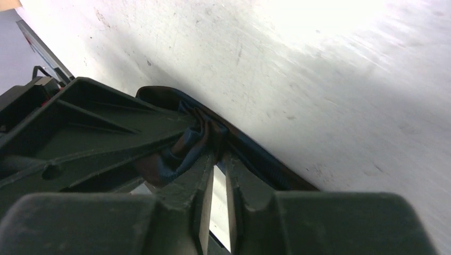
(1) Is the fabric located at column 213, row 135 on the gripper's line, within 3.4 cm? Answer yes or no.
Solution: Yes.
